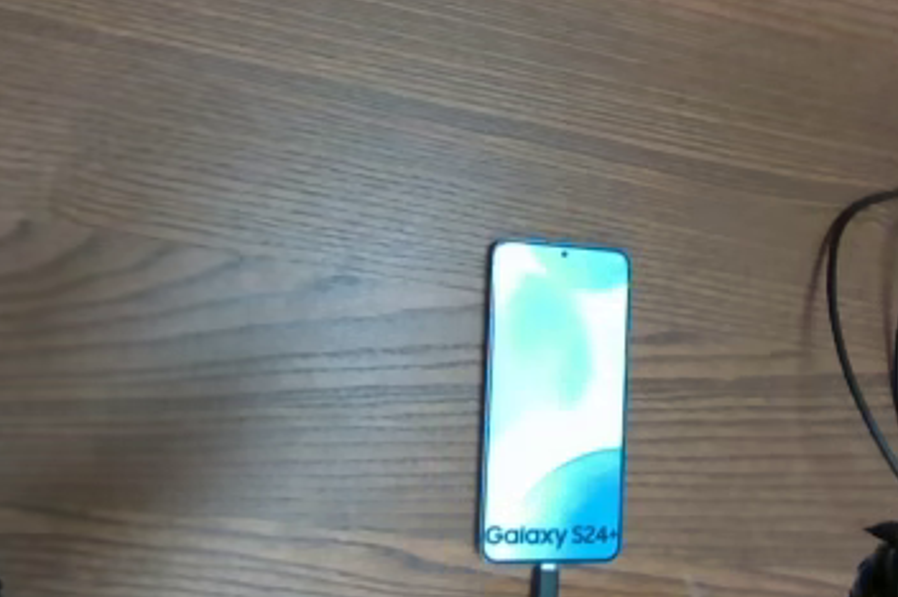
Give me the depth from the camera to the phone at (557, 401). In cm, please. 41.2
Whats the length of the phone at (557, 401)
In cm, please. 15.7
